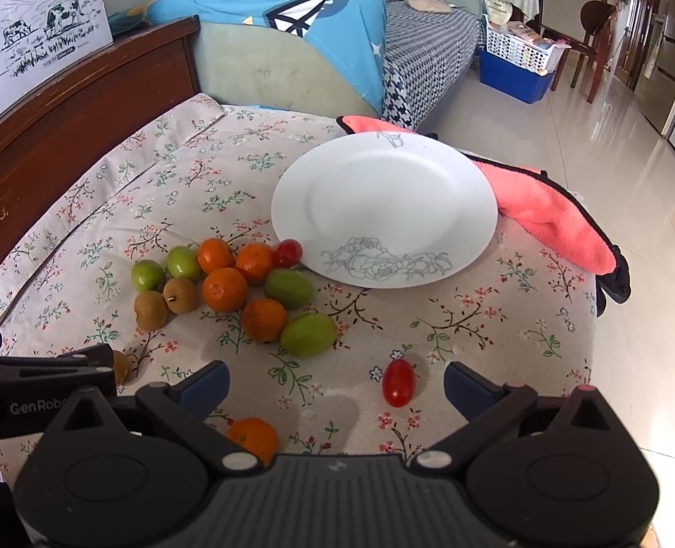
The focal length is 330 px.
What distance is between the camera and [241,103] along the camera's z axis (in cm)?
49.8

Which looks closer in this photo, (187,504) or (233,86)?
(187,504)

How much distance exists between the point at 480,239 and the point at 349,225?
0.115m

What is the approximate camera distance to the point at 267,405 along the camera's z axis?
0.199 m

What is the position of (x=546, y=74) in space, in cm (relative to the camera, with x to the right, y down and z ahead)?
(104.7, -101.6, 118.1)

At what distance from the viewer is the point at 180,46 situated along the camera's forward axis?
0.401 m

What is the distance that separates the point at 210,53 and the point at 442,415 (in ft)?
1.950

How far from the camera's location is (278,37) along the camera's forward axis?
38.0cm

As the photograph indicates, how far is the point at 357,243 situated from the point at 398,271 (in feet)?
0.159

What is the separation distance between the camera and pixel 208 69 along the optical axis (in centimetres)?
46.1

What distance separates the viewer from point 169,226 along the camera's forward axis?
0.302 meters

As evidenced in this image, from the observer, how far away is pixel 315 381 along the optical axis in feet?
0.687

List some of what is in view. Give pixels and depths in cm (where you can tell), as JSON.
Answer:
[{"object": "single orange", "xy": [253, 438], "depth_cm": 16.5}, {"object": "cherry tomato", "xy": [287, 253], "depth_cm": 24.2}, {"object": "tiled floor", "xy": [629, 188]}, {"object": "white plate", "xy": [385, 209], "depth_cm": 30.0}, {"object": "pink cloth", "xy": [553, 209], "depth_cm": 26.5}]

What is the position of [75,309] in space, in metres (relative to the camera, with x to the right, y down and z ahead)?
(-0.253, 0.031, 0.244)

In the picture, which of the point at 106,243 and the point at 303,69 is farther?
the point at 303,69

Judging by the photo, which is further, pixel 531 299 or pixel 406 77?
pixel 406 77

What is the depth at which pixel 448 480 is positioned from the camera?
4.8 cm

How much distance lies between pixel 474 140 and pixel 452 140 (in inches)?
3.74
